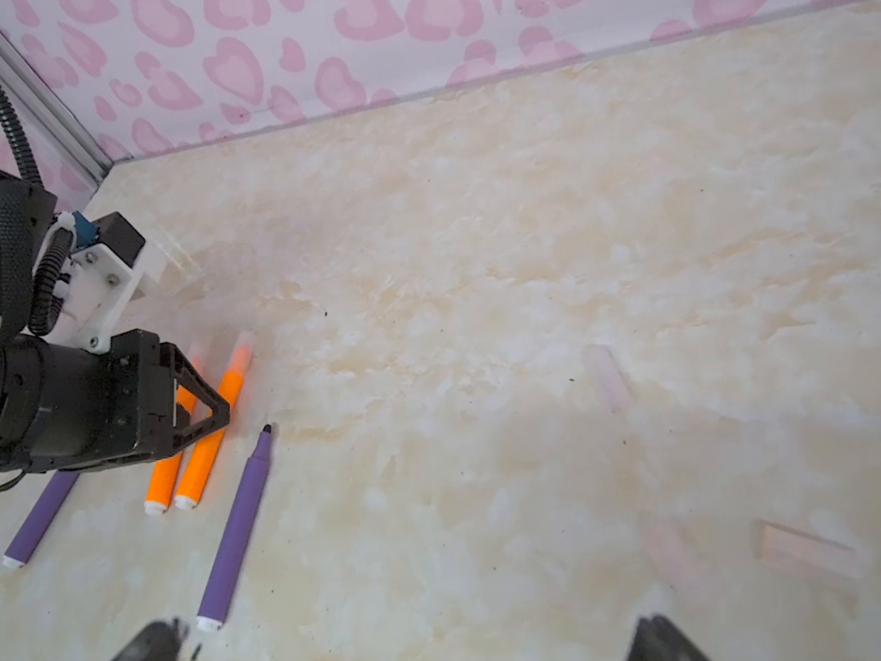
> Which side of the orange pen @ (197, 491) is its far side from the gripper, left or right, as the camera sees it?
Left.
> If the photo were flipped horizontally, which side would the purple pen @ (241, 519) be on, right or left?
Right.
